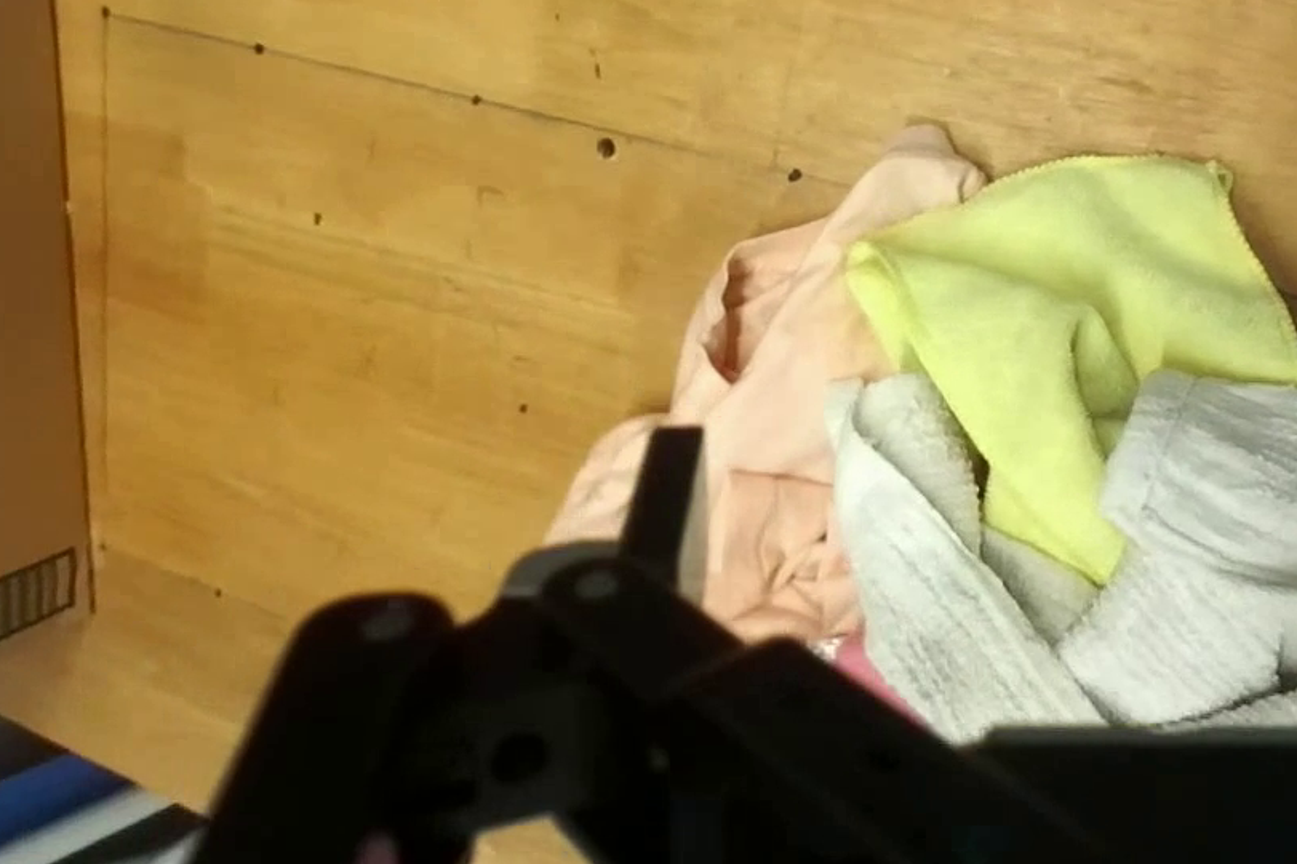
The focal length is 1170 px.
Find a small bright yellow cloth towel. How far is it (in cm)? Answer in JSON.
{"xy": [1072, 282], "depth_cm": 41.2}
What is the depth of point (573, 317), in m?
0.544
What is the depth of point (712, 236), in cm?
51.1
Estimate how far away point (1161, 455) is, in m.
0.355
